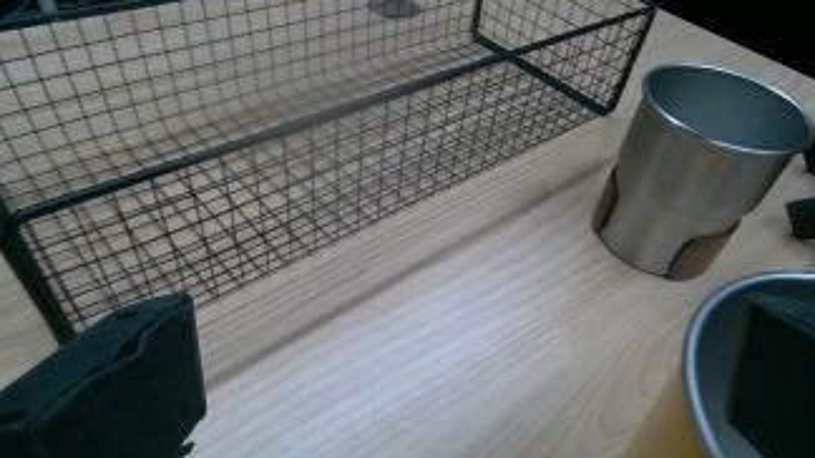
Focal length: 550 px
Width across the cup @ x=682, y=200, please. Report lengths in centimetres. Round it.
Roughly 7 centimeters
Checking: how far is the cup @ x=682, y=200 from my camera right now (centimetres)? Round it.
Roughly 25 centimeters
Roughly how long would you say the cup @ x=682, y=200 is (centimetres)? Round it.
Roughly 11 centimeters
